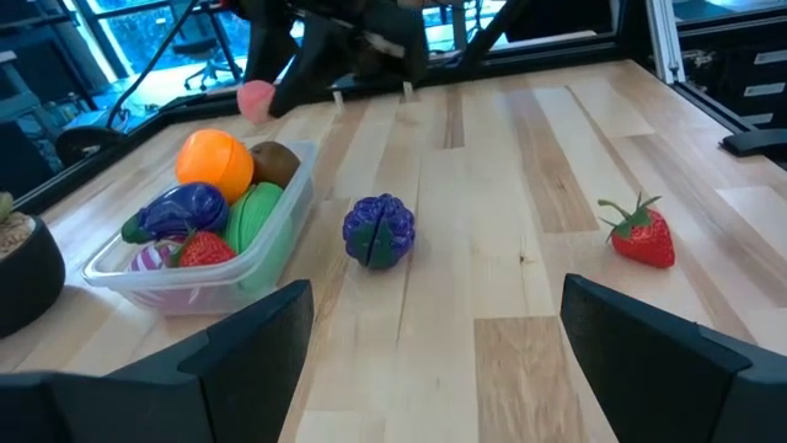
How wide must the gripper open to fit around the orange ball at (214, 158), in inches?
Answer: ~2.0 inches
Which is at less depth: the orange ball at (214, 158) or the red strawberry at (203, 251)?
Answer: the red strawberry
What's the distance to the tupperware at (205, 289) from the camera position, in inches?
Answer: ~9.8 inches
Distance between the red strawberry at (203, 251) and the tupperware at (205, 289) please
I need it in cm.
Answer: ~2.7 centimetres
